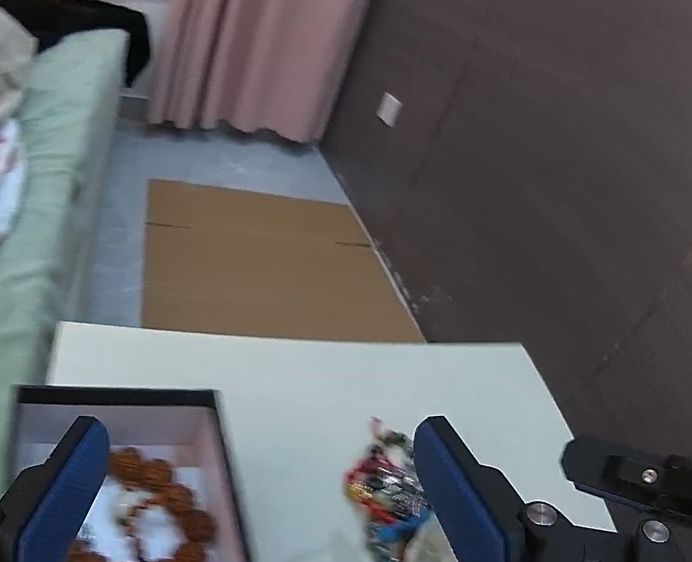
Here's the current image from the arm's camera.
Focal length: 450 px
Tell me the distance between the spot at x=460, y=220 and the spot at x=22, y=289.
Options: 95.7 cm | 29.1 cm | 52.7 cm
95.7 cm
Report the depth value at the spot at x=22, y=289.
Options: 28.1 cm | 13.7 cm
28.1 cm
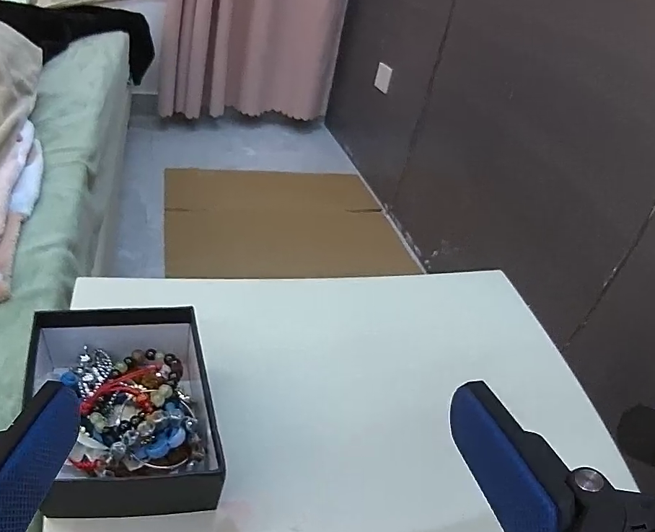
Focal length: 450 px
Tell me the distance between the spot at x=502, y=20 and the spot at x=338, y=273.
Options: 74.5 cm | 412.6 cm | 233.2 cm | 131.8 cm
74.5 cm
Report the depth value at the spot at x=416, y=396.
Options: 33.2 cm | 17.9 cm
33.2 cm
